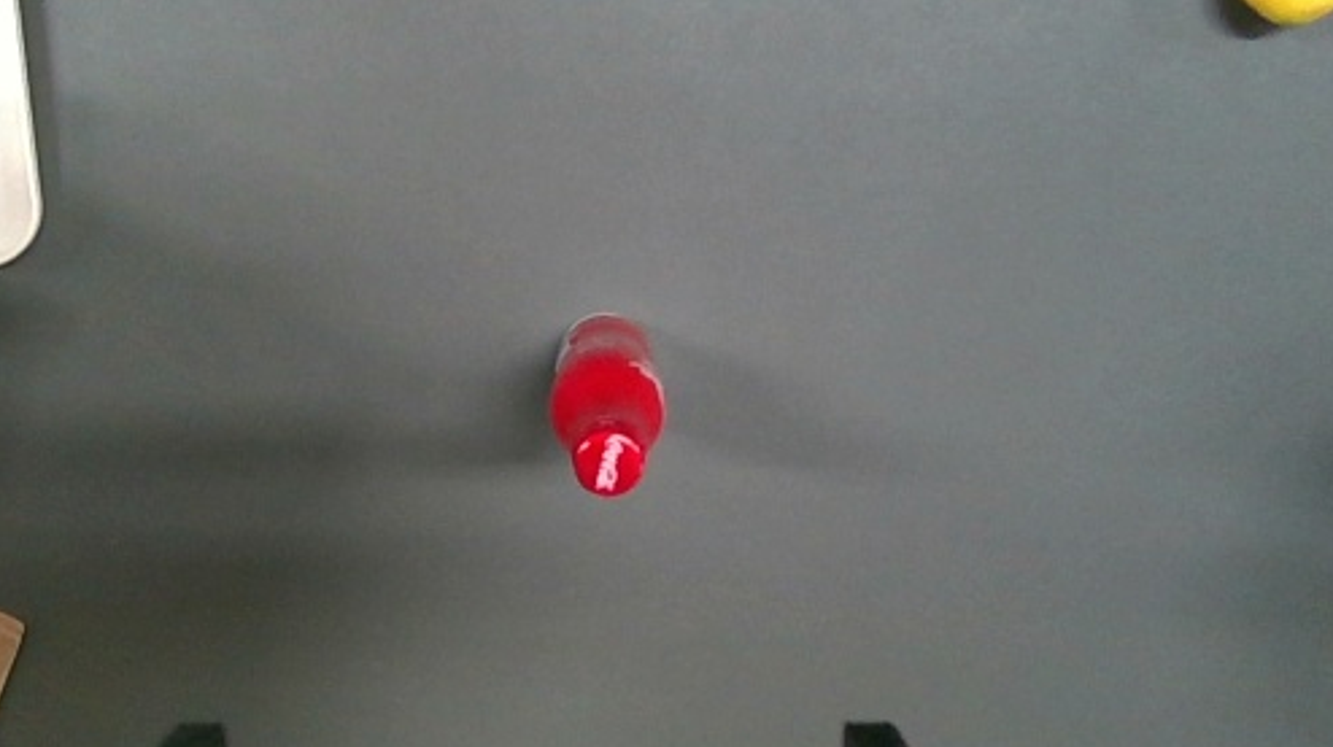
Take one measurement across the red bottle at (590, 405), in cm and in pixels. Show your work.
Real size ≈ 5.2 cm
Endpoints: (549, 405), (665, 405)
Size in pixels = 665 - 549 = 116 px
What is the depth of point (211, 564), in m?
0.610
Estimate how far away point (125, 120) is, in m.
0.549
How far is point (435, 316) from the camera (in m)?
0.576
